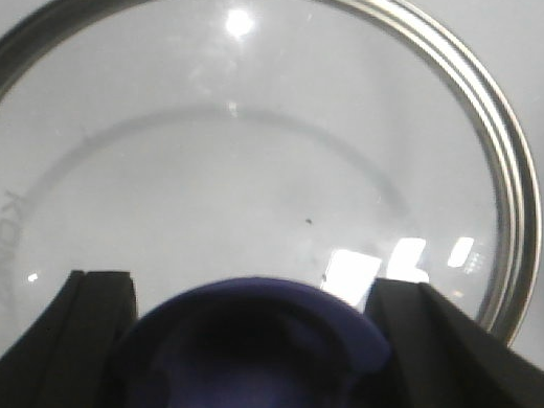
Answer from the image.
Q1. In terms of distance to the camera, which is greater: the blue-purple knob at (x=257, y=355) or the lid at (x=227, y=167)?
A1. The lid

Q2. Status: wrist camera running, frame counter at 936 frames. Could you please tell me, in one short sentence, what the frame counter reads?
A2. The frame counter reads 936 frames.

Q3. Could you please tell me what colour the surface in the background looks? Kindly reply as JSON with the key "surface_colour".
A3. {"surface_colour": "light grey"}

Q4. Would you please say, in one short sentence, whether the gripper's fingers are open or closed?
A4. The gripper's fingers are open, spread apart on either side of the dark object.

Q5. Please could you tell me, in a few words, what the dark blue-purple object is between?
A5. The two dark gripper fingers.

